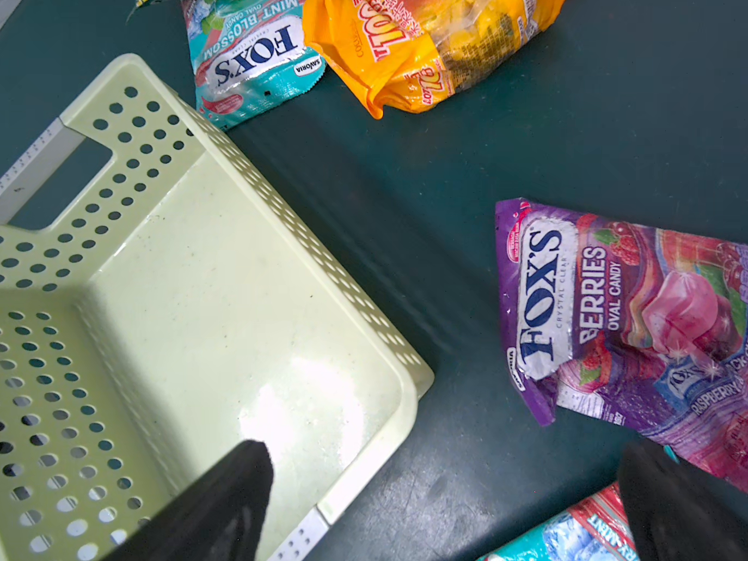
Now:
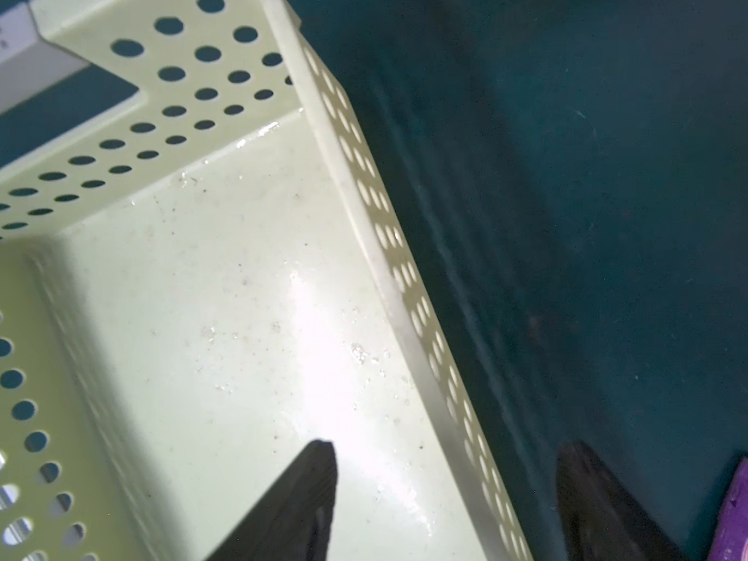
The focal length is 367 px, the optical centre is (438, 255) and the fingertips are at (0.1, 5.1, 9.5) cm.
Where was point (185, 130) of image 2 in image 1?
[143, 178]
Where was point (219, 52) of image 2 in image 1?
[144, 119]
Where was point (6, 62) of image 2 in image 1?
[50, 142]
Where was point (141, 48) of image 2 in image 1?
[106, 123]
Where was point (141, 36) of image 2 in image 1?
[105, 116]
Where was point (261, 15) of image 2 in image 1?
[156, 93]
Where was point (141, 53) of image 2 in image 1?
[107, 126]
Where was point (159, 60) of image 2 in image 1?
[116, 129]
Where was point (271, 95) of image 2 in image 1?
[183, 145]
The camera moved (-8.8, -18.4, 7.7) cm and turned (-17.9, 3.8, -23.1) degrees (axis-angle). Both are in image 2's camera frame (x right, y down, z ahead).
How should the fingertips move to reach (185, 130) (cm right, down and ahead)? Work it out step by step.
Same point in image 1: (143, 178)
Lens distortion: small
With the camera's turn undone = (143, 178) rotated by (17.9, -3.8, 23.1) degrees = (133, -115)
Disparity in y = -115 - 130 = -245 px
Pixels from centre = -115 - 255 = -370 px
Depth = (focal length * move down - pixels from centre * move ahead) / disparity = (367 * (-18.4) - (-370) * 7.7) / (-245) = (-6752.8 - (-2849)) / (-245) = -3903.8 / (-245) = 15.9 cm
Right of the camera ~ -11.0 cm
Down from the camera ~ -5.1 cm
From the fingertips = (right, down, depth) - fingertips = (-11.0, -5.1, 15.9) - (0.1, 5.1, 9.5) = (-11.1, -10.2, 6.4) cm
Between the fingers? no
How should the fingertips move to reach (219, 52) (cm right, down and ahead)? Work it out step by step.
Same point in image 1: (144, 119)
Lens distortion: small
With the camera's turn undone = (144, 119) rotated by (17.9, -3.8, 23.1) degrees = (147, -207)
Disparity in y = -207 - 52 = -259 px
Pixels from centre = -207 - 255 = -462 px
Depth = (focal length * move down - pixels from centre * move ahead) / disparity = (367 * (-18.4) - (-462) * 7.7) / (-259) = (-6752.8 - (-3557.4)) / (-259) = -3195.4 / (-259) = 12.3 cm
Right of the camera ~ -7.4 cm
Down from the camera ~ -6.4 cm
From the fingertips = (right, down, depth) - fingertips = (-7.4, -6.4, 12.3) - (0.1, 5.1, 9.5) = (-7.5, -11.5, 2.8) cm
Between the fingers? no
